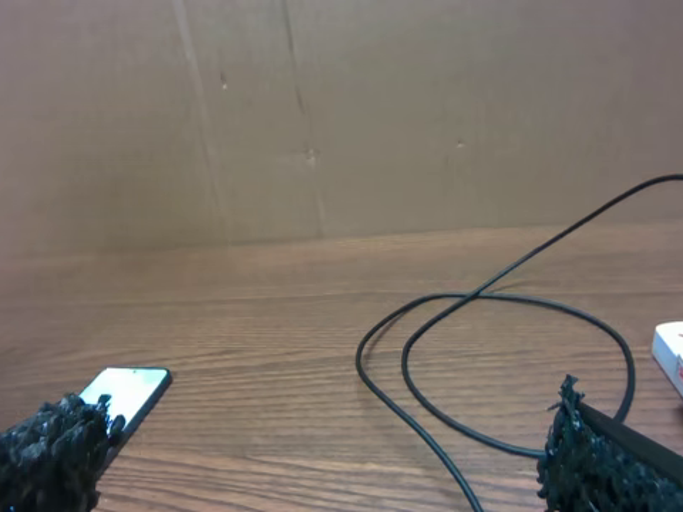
depth reading for the spot at pixel column 288, row 236: 67.3 cm
depth reading for the spot at pixel column 262, row 231: 67.7 cm
the spot at pixel column 554, row 478 z distance from camera: 9.7 cm
deeper object, the spot at pixel column 302, row 66 vs the spot at pixel column 680, row 488: the spot at pixel column 302, row 66
3D distance between the spot at pixel column 680, row 488 and the spot at pixel column 302, row 66: 58.2 cm
